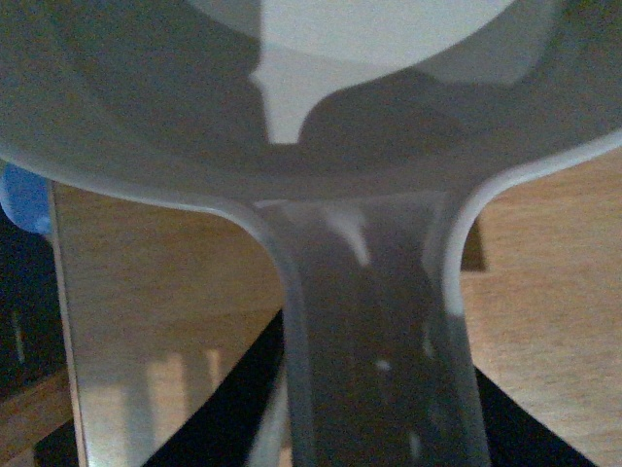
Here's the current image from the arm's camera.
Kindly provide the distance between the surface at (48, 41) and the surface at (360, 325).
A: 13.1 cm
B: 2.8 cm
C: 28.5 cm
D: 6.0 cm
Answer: A
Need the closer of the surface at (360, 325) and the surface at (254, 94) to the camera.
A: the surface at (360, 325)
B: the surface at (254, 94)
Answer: A
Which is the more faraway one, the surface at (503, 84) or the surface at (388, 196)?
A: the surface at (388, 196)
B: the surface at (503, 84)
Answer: B
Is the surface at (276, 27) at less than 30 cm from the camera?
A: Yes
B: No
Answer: A
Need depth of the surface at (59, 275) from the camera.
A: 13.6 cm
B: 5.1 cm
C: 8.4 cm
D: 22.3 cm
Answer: A
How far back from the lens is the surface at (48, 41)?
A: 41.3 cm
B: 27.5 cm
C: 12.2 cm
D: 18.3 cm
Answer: C
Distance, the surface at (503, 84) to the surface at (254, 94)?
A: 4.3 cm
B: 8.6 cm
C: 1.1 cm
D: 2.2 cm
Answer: B
